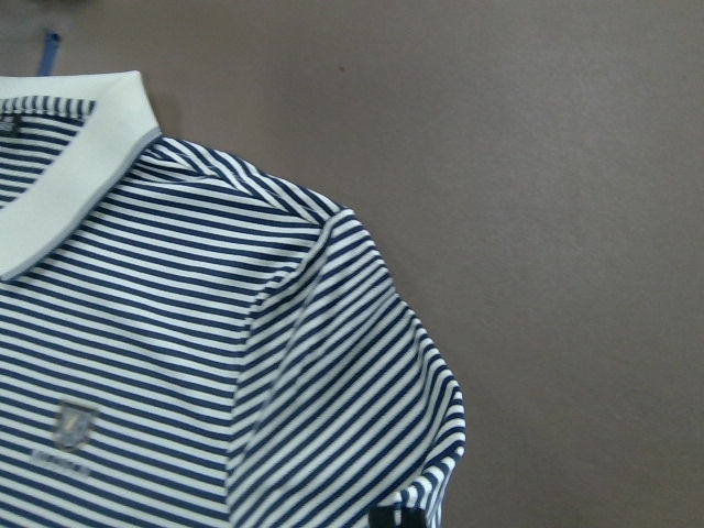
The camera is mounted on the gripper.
### For this image, determine the depth of the spot at pixel x=509, y=270.
23.1 centimetres

### Find the distance between the spot at pixel x=102, y=452 and the camera.
23.0 centimetres

### I want to know how far the spot at pixel x=130, y=18 is from the camera.
31.0 centimetres

### Let me know the depth of the spot at pixel x=72, y=52.
31.0 centimetres

